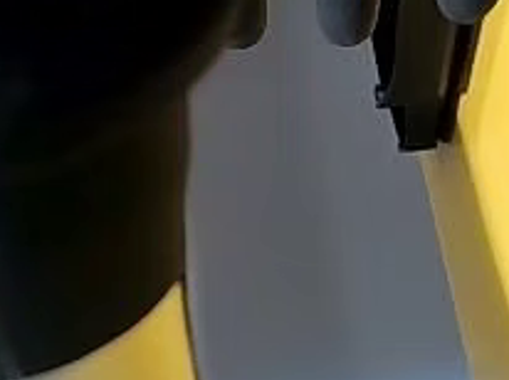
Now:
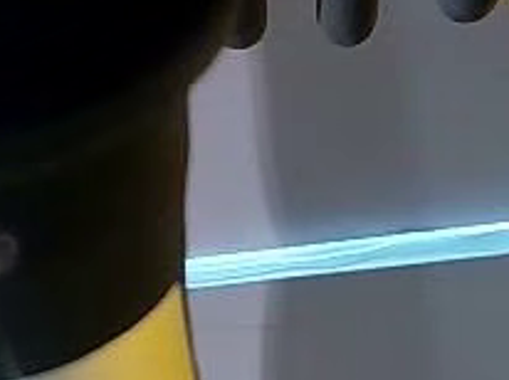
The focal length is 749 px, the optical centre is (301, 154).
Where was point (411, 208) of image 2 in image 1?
out of view
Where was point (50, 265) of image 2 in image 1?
on the gripper
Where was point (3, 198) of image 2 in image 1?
on the gripper
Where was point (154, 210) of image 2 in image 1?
on the gripper
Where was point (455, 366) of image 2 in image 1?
out of view
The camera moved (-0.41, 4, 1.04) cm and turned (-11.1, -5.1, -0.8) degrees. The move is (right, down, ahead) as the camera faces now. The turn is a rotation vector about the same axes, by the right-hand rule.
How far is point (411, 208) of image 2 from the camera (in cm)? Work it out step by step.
Match in image 1: out of view, so can't triangulate
Estimated depth ≈ 93.2 cm
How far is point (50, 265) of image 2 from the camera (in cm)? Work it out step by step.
Match in image 1: it moves with the camera, so can't triangulate
Estimated depth ≈ 6.5 cm
